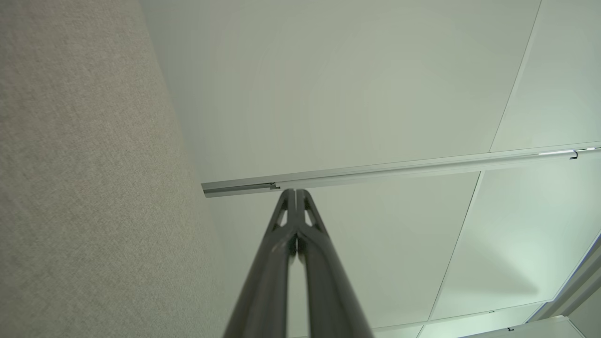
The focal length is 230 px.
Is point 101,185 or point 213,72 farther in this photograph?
point 213,72

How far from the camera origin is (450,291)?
1009mm

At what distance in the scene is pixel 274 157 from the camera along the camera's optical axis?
25.53 inches

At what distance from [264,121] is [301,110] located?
0.330 feet

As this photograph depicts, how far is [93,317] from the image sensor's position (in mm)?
166

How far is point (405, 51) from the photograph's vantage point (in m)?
0.50

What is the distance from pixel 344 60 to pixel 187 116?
408mm

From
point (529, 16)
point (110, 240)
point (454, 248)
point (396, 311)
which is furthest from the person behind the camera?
point (396, 311)

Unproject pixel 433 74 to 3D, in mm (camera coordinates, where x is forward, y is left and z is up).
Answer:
(527, -316, 207)

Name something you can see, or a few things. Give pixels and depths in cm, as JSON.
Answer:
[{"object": "metal rail", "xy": [398, 169], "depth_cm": 66.4}]

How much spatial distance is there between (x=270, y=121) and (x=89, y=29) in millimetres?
423

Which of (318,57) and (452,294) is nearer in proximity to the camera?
(318,57)

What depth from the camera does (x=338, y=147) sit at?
0.64 m

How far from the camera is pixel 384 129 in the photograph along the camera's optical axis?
603 mm

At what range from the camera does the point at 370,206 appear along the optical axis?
0.74 meters

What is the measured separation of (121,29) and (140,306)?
11.22 inches

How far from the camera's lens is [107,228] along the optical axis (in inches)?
7.48

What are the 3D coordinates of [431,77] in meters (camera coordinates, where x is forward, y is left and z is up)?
(0.530, -0.313, 0.203)
